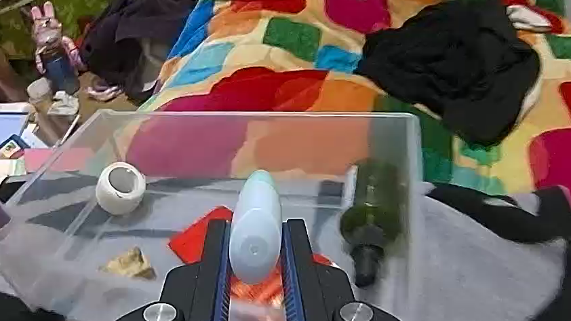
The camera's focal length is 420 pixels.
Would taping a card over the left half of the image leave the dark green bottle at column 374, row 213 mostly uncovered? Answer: Yes
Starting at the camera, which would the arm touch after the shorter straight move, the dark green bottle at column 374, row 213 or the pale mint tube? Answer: The pale mint tube
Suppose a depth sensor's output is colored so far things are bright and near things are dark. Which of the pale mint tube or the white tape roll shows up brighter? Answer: The white tape roll
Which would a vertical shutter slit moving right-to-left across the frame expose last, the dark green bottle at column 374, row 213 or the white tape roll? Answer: The white tape roll
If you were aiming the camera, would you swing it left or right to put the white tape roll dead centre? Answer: Left
